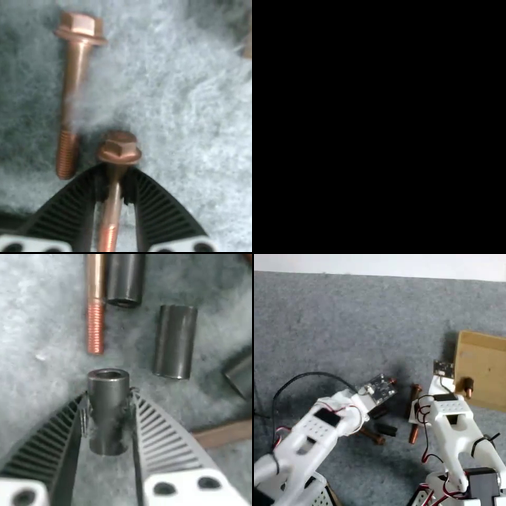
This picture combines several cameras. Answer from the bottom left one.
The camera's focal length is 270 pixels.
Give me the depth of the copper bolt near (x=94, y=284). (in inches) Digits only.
5.5
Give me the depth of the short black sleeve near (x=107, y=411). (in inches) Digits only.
4.5
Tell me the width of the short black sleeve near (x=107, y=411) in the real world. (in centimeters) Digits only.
1.7
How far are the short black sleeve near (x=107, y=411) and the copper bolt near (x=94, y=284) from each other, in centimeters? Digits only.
6.5
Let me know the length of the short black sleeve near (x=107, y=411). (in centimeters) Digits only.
3.9
